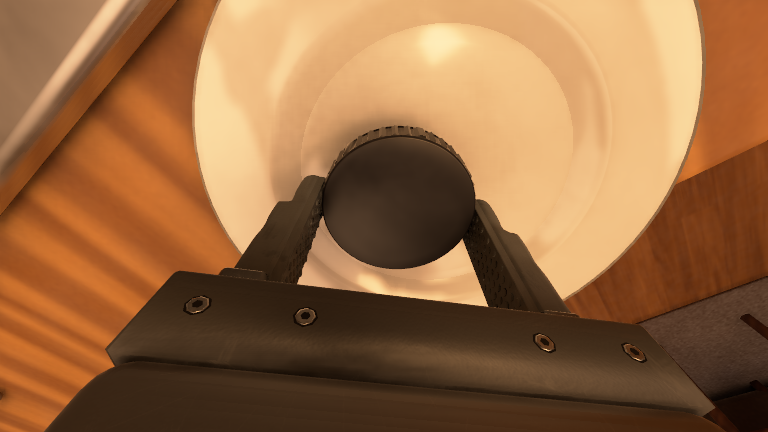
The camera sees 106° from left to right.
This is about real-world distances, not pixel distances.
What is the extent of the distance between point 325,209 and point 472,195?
0.068 metres

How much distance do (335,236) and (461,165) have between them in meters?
0.068

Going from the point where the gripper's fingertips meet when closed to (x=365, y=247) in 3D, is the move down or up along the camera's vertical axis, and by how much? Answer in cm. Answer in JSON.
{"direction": "down", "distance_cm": 2.2}

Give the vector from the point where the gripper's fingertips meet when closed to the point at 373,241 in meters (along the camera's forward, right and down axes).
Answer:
(-0.007, -0.011, 0.019)

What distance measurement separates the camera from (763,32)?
0.139m

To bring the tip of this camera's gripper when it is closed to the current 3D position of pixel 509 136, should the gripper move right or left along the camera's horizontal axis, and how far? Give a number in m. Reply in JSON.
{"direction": "right", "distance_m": 0.063}

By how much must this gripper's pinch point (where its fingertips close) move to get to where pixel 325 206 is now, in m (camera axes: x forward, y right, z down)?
(-0.018, -0.033, 0.002)

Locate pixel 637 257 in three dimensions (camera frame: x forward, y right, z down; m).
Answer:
(1.382, 1.208, 0.198)

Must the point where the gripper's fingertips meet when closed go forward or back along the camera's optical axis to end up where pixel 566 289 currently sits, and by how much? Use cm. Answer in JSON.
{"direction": "forward", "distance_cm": 4.9}

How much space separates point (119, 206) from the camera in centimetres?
18.9

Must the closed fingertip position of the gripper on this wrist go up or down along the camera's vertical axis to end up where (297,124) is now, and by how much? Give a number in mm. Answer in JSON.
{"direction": "up", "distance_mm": 42}

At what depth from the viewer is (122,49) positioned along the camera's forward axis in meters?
0.130

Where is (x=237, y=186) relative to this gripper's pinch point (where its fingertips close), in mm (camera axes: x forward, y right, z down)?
(11, -89, -11)

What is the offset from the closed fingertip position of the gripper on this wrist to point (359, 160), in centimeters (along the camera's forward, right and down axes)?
(-2.9, -1.7, -1.7)

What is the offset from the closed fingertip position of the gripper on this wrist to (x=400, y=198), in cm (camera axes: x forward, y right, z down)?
(-2.0, 0.1, -0.2)

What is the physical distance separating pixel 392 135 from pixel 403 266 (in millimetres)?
70

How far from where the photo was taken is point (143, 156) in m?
0.171

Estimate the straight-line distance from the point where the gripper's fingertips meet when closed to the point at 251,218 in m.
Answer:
0.089

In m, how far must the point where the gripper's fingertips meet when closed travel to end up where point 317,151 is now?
0.055

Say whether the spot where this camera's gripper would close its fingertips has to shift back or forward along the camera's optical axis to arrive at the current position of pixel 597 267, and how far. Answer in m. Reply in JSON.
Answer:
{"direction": "forward", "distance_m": 0.039}
